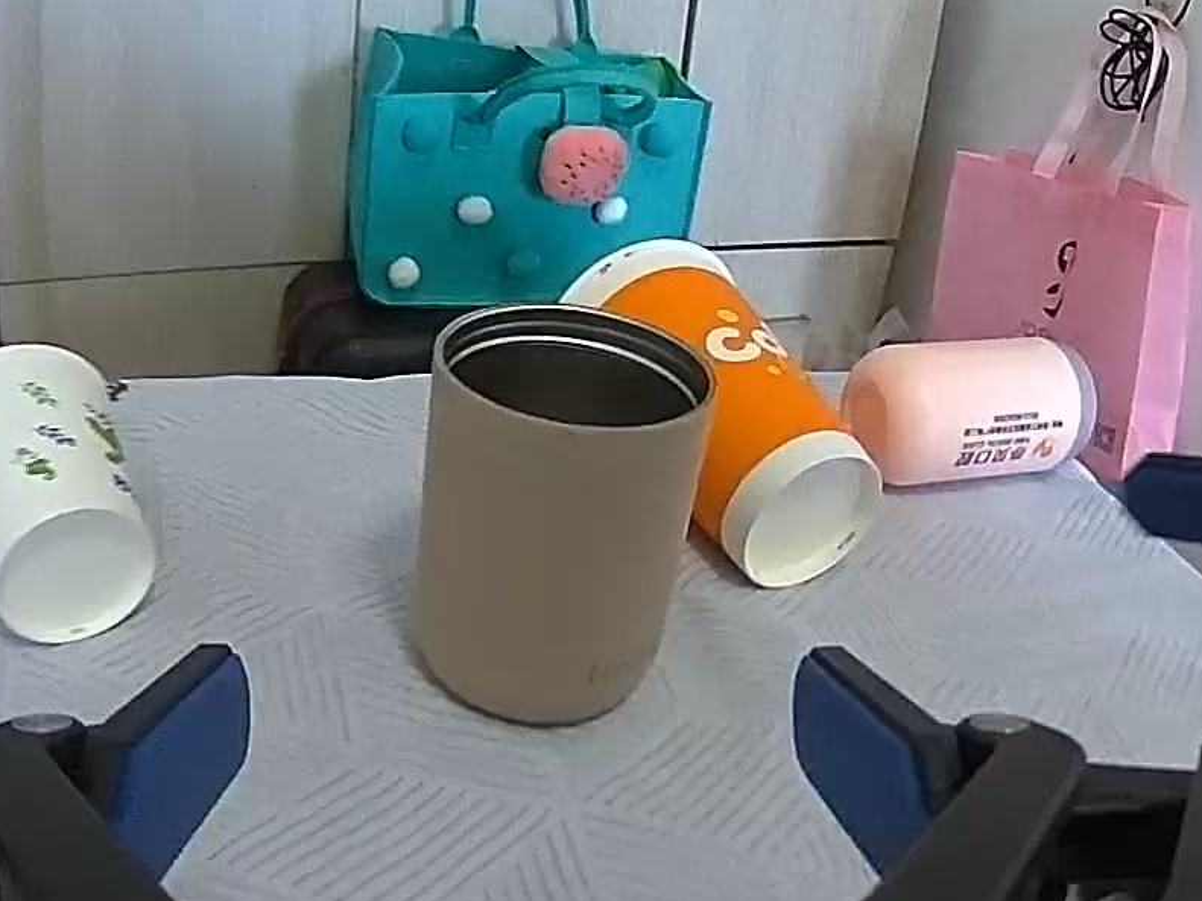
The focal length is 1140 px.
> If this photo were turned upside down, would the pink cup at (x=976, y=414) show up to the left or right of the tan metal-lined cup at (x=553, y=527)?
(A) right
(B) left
(B)
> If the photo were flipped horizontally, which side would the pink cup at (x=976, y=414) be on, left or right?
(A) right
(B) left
(B)
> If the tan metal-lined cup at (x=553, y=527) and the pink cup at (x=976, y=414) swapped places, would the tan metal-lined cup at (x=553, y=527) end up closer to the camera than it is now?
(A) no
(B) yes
(A)
